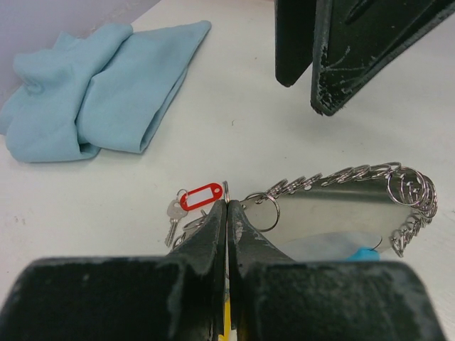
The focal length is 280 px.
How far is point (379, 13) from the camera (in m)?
0.099
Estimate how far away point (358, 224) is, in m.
0.169
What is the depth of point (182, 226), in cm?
28.9
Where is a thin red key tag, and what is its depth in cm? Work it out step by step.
Location: (209, 193)
Edge pixels: (180, 204), (222, 188)
Apparent size = sqrt((222 - 180)^2 + (204 - 188)^2) = 45 px
Physical size: about 4.9 cm
Distance from the camera = focal length * physical size / apparent size = 280 * 4.9 / 45 = 30.5 cm
